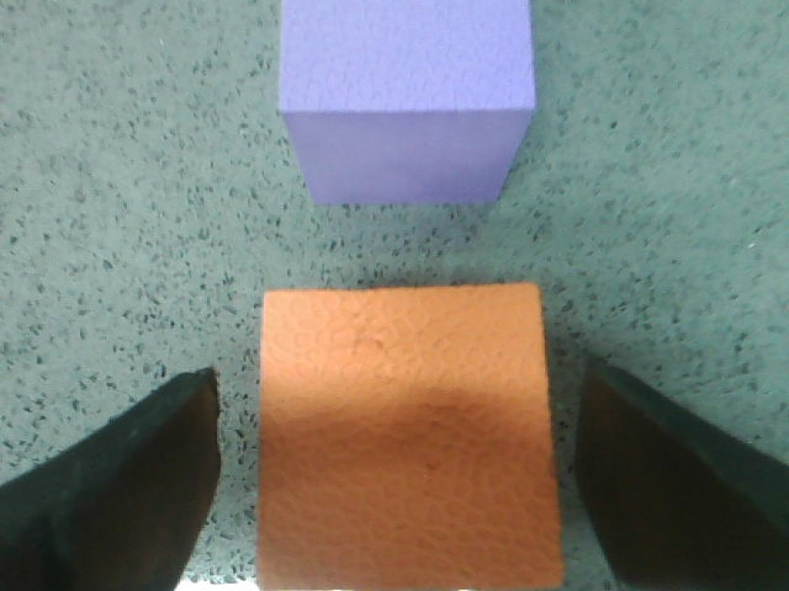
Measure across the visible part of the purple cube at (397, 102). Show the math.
Physical size ≈ 6.0 cm
Edges: (280, 102), (535, 102)
Apparent size = 535 - 280 = 255 px
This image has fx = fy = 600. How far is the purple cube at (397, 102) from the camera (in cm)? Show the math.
Distance = focal length · physical size / apparent size = 600 · 6.0 / 255 = 14.1 cm
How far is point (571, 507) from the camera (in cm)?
17.6
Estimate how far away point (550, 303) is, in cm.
19.1
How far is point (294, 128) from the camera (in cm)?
15.1
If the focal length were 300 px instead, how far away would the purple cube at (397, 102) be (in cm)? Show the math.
Distance = focal length · physical size / apparent size = 300 · 6.0 / 255 = 7.1 cm
